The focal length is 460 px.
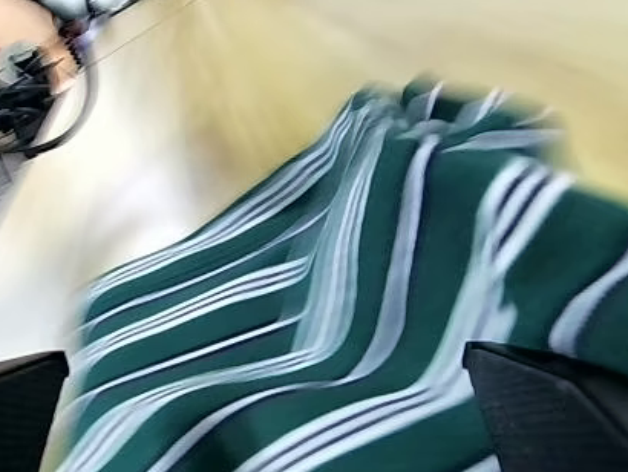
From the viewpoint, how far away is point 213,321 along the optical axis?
0.594ft

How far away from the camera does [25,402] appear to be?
0.074 meters

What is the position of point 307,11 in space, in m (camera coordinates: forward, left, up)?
(0.438, 0.007, 0.192)

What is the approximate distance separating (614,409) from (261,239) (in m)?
0.161

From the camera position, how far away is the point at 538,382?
76 mm

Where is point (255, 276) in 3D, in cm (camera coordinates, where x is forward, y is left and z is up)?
(19.1, 2.5, -1.7)

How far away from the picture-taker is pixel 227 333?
0.173 meters

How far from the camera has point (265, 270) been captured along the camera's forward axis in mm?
192

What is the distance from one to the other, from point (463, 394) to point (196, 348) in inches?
3.85

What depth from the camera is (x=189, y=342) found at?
0.577 ft

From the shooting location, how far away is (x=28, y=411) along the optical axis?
0.246ft

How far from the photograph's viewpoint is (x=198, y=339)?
17.6 cm

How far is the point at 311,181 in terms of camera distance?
22.5 cm

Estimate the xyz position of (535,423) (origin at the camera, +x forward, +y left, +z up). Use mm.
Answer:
(77, -37, -31)
